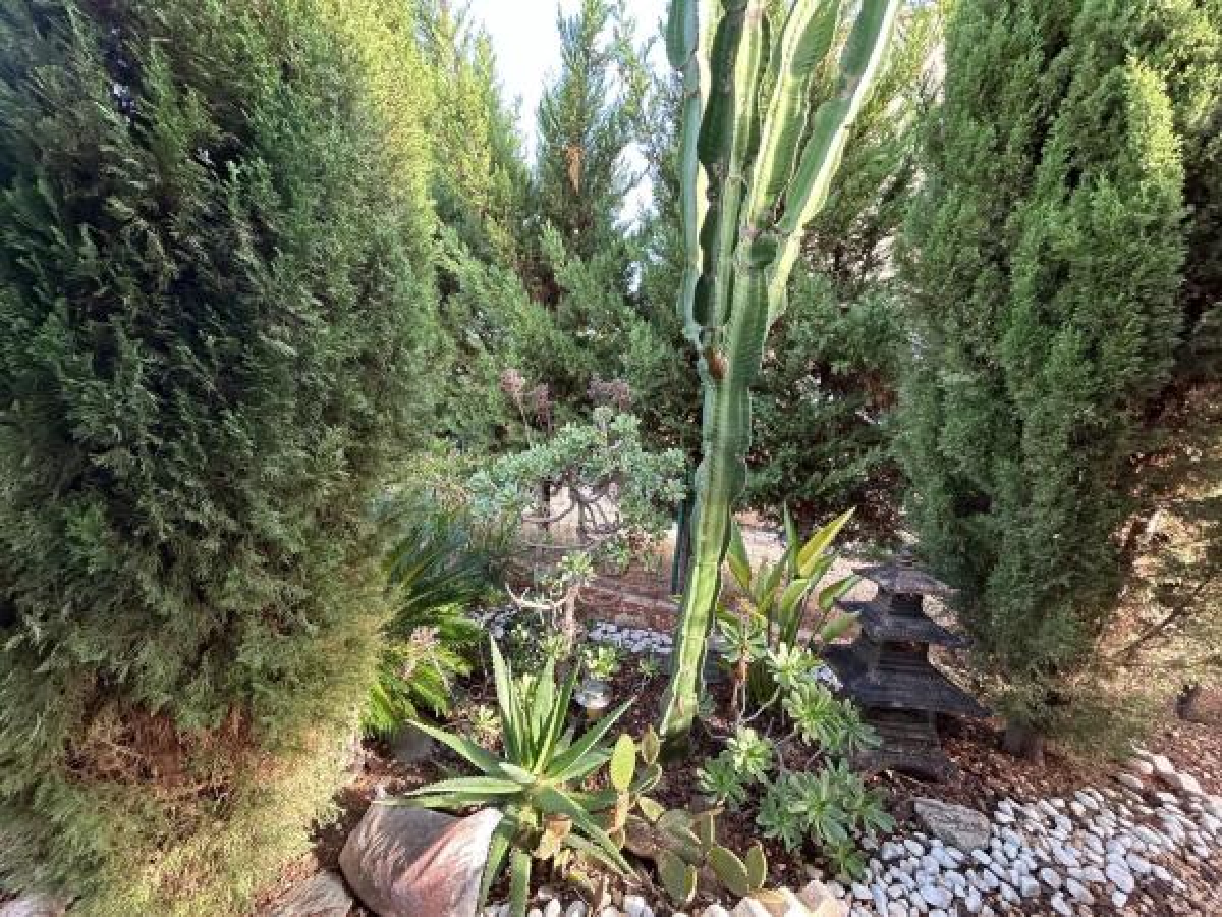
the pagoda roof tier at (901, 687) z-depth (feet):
7.0
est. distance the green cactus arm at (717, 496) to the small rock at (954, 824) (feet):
4.0
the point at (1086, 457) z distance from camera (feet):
6.9
